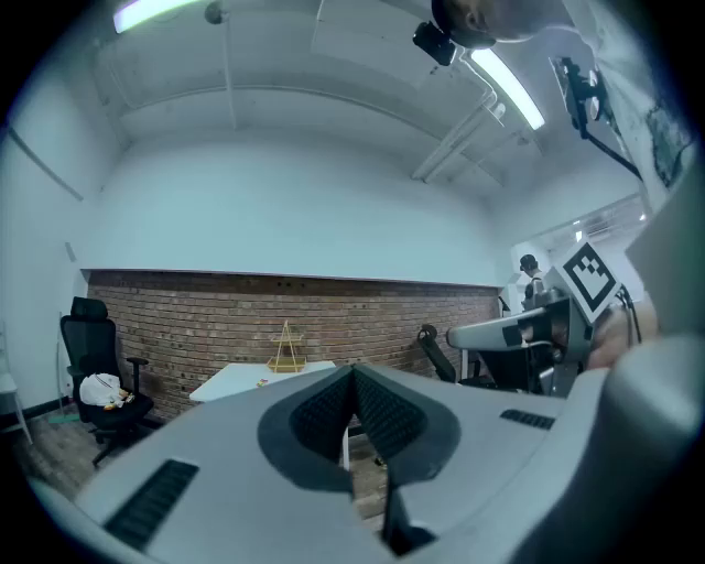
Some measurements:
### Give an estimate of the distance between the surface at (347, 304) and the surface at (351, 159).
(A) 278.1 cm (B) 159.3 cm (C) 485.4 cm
B

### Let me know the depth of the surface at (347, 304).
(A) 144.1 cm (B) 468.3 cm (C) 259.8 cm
A

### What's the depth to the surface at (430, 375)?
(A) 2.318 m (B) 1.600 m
B

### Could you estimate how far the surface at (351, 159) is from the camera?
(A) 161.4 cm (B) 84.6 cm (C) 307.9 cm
A

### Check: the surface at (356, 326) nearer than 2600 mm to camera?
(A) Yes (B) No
A

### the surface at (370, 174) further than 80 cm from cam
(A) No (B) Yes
B

